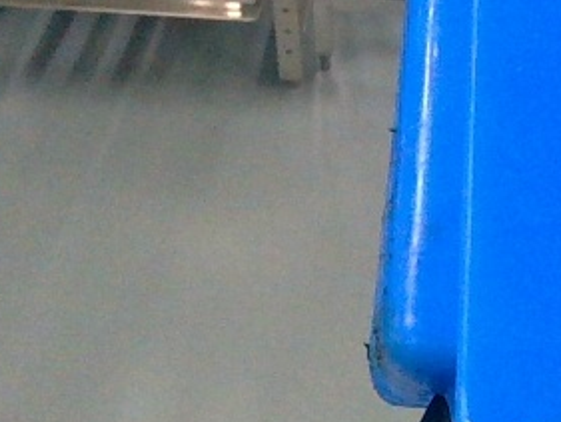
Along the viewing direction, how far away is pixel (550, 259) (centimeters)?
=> The depth is 7 centimeters.
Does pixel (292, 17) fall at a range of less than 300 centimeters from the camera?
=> yep
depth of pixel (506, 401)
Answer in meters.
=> 0.07 meters.
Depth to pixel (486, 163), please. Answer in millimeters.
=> It's roughly 75 millimeters from the lens.
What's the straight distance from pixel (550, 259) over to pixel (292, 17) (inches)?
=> Somewhere around 62 inches.
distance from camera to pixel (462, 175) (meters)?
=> 0.08 meters, roughly.
